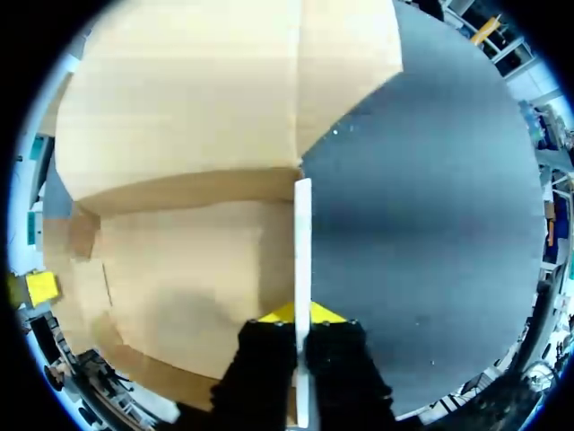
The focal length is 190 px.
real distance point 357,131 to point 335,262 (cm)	9
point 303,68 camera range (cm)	11
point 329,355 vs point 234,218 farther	point 234,218
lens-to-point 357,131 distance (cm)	11
